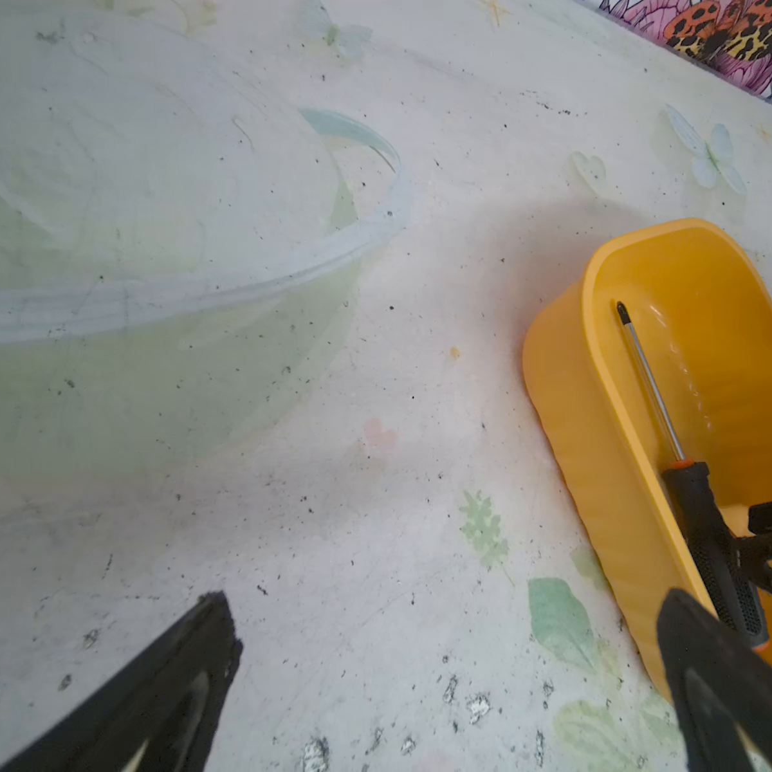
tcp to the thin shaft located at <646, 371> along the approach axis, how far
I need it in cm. 19.5
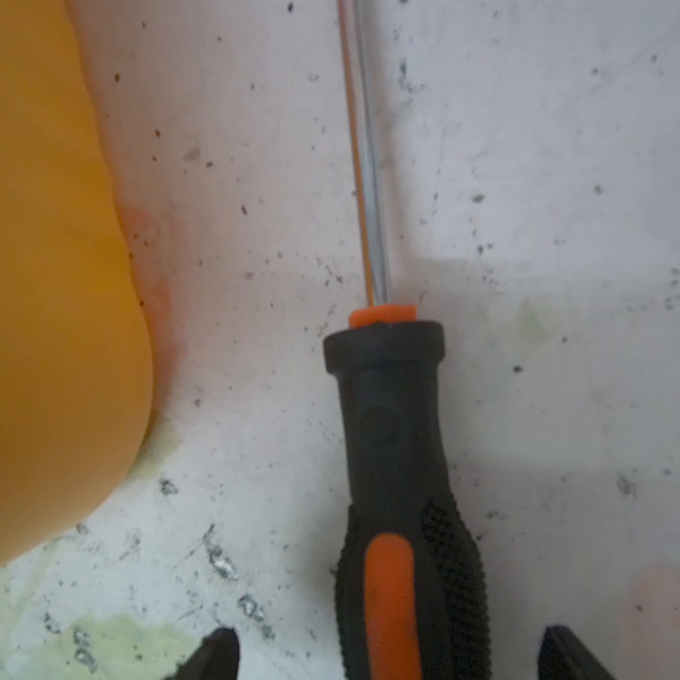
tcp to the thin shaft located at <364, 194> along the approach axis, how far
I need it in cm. 4.5
